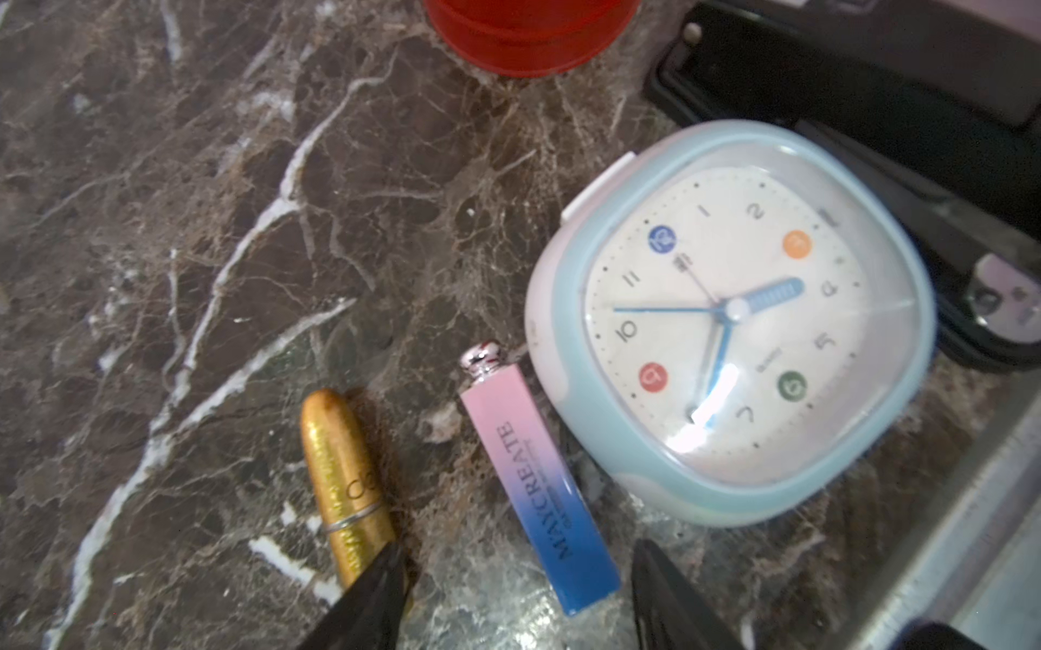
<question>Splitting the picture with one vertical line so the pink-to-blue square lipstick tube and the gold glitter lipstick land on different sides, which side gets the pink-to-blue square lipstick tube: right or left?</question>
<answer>Right.</answer>
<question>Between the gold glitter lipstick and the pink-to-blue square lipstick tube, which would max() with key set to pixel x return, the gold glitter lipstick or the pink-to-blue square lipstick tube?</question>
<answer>The pink-to-blue square lipstick tube.</answer>
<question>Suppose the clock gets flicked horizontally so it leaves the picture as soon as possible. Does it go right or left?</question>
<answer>Right.</answer>
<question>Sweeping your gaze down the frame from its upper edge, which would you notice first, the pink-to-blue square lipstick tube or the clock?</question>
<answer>The clock.</answer>
